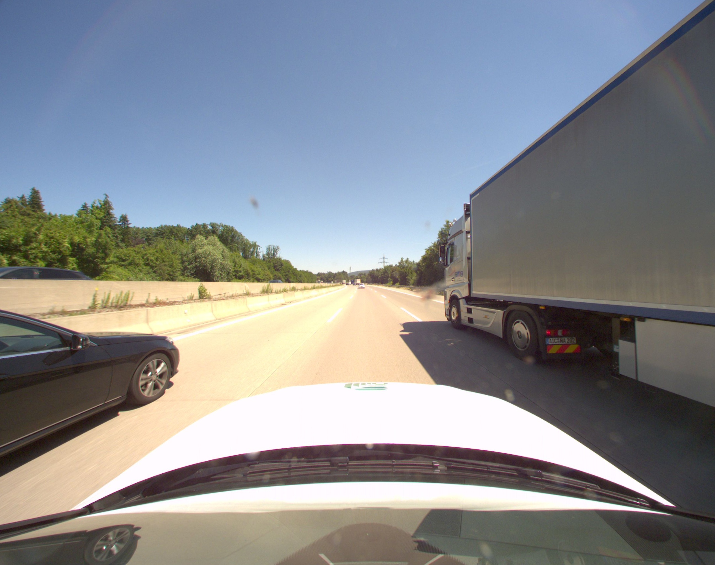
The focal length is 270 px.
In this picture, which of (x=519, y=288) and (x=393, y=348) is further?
(x=393, y=348)

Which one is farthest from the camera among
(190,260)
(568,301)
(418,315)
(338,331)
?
(190,260)

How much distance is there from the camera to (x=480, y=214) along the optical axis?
6970 mm

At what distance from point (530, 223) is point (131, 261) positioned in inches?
1865

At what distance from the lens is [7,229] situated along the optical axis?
23454 mm

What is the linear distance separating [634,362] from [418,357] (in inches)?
123

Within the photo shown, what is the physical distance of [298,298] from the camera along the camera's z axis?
1053 inches

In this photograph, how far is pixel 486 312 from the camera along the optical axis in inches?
271

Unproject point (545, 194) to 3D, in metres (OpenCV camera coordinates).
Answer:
(2.97, -1.39, 4.34)

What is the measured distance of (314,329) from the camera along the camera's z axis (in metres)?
9.19

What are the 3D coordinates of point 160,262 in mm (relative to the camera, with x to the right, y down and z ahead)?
(-30635, -2707, 40573)

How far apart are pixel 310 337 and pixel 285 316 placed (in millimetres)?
5699

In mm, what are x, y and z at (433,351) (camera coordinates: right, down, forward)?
(1570, 1553, 5947)

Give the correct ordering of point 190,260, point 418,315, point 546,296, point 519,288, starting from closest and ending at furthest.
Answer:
point 546,296 → point 519,288 → point 418,315 → point 190,260

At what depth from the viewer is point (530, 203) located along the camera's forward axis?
4786 mm

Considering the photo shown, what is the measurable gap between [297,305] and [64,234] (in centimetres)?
3162

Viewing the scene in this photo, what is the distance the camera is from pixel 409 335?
7761 mm

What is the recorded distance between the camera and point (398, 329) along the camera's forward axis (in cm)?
883

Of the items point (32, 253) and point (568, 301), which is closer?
point (568, 301)

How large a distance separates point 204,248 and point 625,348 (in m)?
56.6

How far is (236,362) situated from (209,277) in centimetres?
5394

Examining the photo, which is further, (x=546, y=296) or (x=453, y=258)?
(x=453, y=258)

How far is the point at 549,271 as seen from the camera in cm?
425
